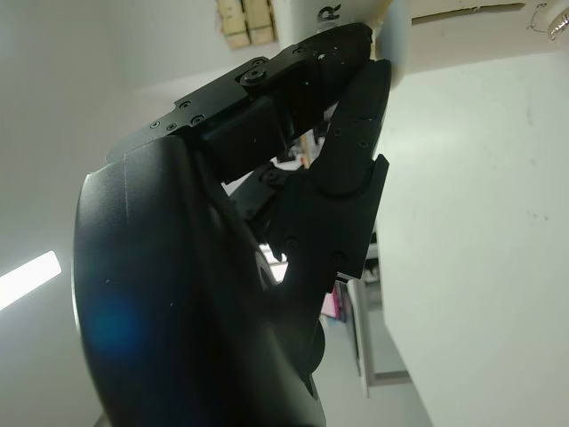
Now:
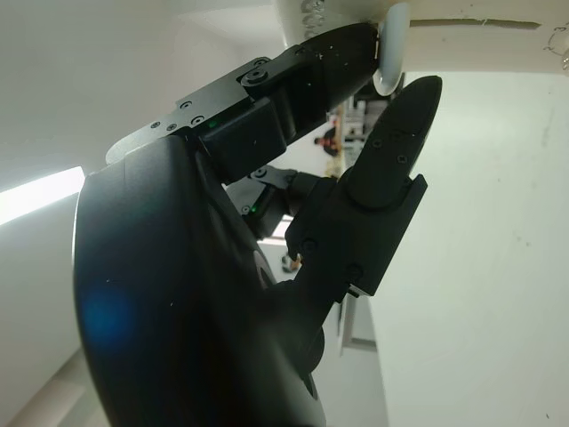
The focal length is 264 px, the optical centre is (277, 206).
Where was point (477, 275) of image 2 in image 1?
[502, 263]
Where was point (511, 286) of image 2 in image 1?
[542, 264]
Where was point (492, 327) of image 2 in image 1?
[535, 312]
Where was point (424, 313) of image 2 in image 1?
[454, 320]
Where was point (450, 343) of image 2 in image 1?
[493, 343]
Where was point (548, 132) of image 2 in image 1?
[531, 112]
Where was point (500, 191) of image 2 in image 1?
[501, 177]
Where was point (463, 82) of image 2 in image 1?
[431, 91]
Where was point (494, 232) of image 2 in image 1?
[507, 217]
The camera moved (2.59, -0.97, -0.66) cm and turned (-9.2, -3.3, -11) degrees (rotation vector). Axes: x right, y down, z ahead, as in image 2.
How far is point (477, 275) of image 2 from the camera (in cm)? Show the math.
In image 1: (502, 263)
Lens distortion: small
Corrected for the turn = (502, 263) rotated by (9.2, 3.3, 11) degrees = (509, 265)
Shift in x = 509 − 477 = 32 px
Pixels from centre = 509 − 277 = 232 px
Depth = (focal length × move right − pixels from centre × move ahead) ÷ shift = (264 × 2.59 − 232 × (-0.66)) ÷ 32 = (683.76 − (-153.12)) ÷ 32 = 836.88 ÷ 32 = 26.2 cm
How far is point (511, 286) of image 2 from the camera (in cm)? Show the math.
In image 1: (542, 264)
Lens distortion: too large to triangulate
Depth by eye ≈ 20.6 cm
